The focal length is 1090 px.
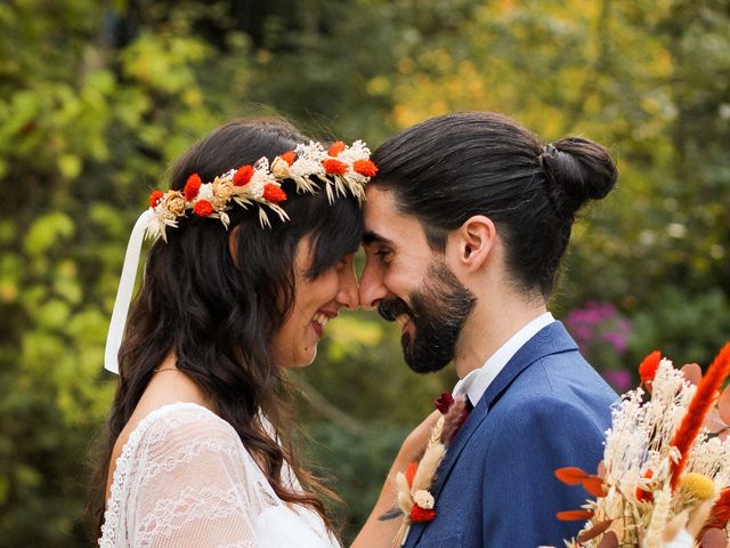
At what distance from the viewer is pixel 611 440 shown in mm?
2125

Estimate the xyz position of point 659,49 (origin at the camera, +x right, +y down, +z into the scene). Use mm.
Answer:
(2410, -1832, 8930)

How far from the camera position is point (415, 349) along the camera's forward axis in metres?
3.06

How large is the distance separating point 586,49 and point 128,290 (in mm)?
6684

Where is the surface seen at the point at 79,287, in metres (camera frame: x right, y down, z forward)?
(-1.63, 0.07, 6.23)

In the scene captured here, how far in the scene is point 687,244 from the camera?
8461 mm

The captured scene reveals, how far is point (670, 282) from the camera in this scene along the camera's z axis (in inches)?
347

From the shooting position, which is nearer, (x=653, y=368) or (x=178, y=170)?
(x=653, y=368)

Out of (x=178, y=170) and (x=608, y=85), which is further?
(x=608, y=85)

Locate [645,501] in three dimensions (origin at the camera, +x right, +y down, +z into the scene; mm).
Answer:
(540, 439, 2107)

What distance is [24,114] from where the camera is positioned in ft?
18.4

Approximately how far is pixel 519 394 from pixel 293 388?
1154 mm

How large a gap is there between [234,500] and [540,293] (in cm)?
99

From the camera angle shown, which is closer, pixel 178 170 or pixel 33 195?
pixel 178 170

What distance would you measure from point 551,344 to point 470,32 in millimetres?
6848

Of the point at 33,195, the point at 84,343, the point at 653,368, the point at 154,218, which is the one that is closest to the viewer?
the point at 653,368

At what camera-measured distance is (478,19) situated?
9.27 m

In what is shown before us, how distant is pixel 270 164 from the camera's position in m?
3.05

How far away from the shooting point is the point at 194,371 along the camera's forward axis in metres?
2.89

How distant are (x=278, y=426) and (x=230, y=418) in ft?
1.33

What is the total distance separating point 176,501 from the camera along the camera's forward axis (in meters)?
2.60

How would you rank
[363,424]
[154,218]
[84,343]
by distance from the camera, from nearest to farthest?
1. [154,218]
2. [84,343]
3. [363,424]

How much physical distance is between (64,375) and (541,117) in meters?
5.05
